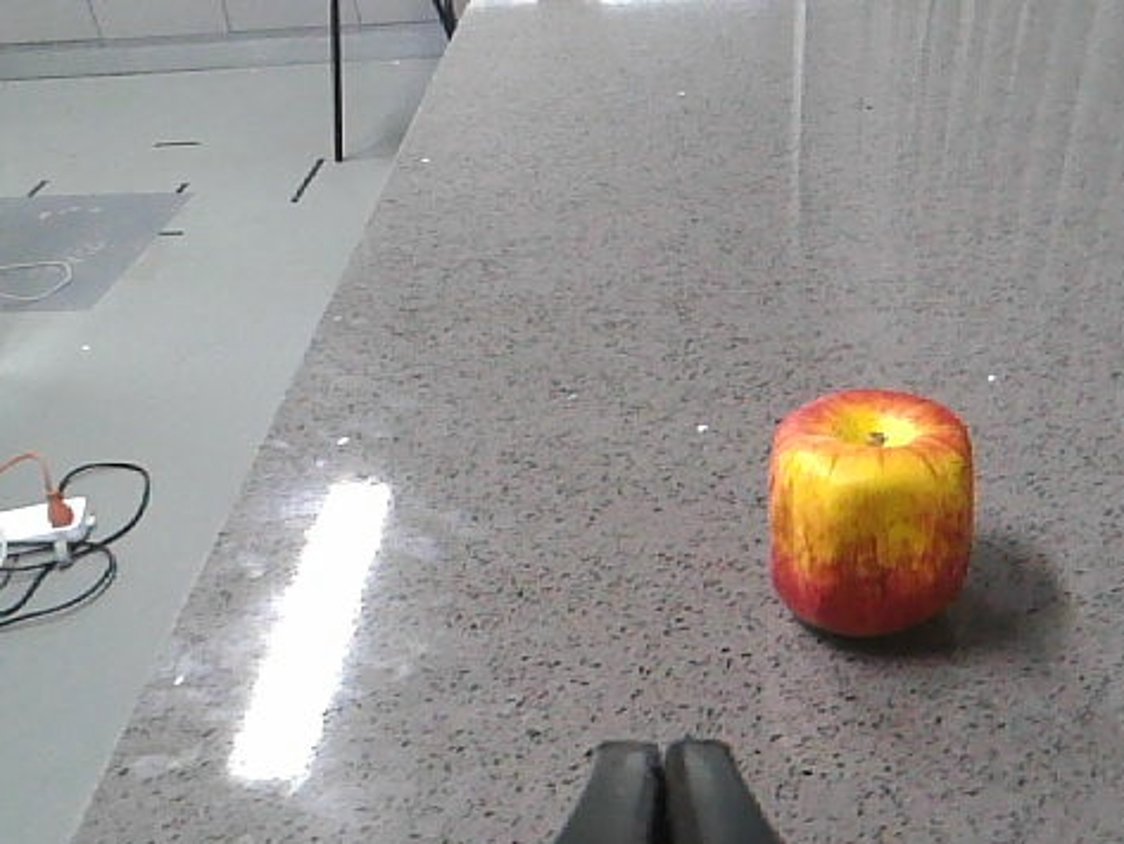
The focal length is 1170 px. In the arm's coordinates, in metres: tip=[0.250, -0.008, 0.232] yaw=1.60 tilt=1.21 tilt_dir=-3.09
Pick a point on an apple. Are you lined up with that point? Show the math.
Apple: pixel (870, 512)
Going straight down, the gripper lands: below the picture
Gap right in the picture: about 0.056 m
Gap up in the picture: about 0.188 m
Picture right, in the arm's axes = (cos(yaw), sin(yaw)) = (cos(1.60), sin(1.60)) = (-0.029, 1.000)
Picture up, in the arm's axes = (-sin(yaw), cos(yaw)) = (-1.000, -0.029)
Move = gap right * picture right + gap up * picture up = 0.056 * (-0.029, 1.000) + 0.188 * (-1.000, -0.029) = (-0.190, 0.051) m
Target = tip + move = (0.250, -0.008) + (-0.190, 0.051) = (0.060, 0.043) m
Distance to move = sqrt((-0.190)^2 + 0.051^2) = 0.197 m
Lined up (within 0.02 m)? 0.197 >= 0.02, so no
